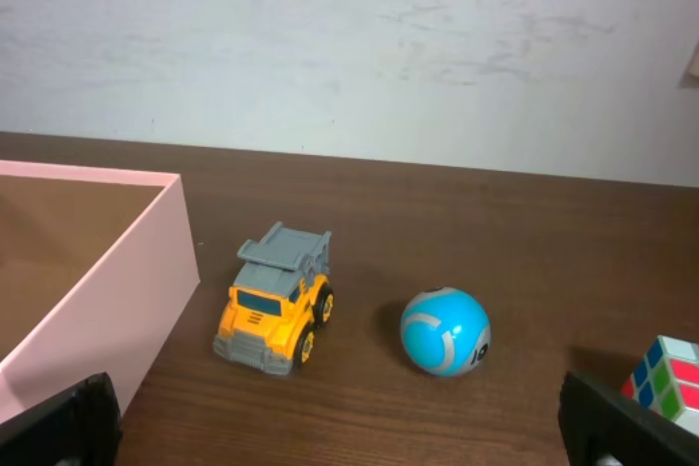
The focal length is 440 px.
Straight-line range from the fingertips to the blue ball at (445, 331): 7.6 inches.
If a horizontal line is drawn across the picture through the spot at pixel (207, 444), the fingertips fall above it.
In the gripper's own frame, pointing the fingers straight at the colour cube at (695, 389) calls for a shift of 7.8 inches to the right and 3.9 inches down.
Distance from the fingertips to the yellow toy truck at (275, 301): 7.3 inches.
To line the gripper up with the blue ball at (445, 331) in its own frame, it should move 2.9 inches to the right and 3.7 inches down.
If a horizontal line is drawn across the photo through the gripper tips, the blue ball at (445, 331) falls above it.
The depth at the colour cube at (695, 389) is 9.1 inches.
